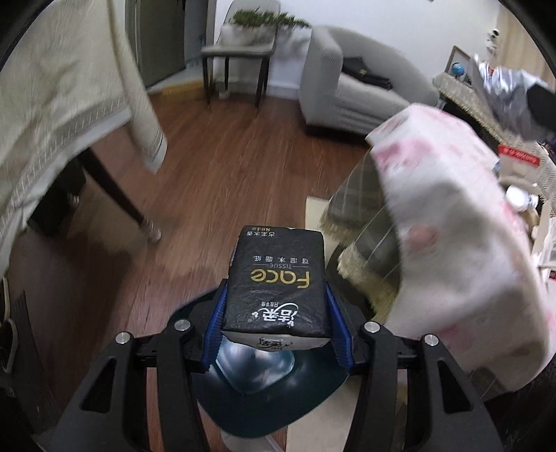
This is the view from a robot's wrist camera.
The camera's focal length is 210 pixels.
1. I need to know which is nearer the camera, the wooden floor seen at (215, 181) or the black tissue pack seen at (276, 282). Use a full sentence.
Depth-wise, of the wooden floor seen at (215, 181) and the black tissue pack seen at (276, 282), the nearer is the black tissue pack.
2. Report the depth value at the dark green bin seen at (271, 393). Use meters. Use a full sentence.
The dark green bin seen at (271, 393) sits 0.410 m from the camera.
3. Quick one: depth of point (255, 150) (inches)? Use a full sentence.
From where the picture was taken, point (255, 150) is about 37.6 in away.
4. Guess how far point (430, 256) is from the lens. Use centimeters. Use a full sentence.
The distance between the lens and point (430, 256) is 14.7 cm.
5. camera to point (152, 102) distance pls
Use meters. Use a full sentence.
Point (152, 102) appears at a camera distance of 1.273 m.
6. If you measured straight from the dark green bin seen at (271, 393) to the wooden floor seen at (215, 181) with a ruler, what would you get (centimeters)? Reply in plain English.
Straight-line distance, the dark green bin seen at (271, 393) to the wooden floor seen at (215, 181): 75.0 cm.
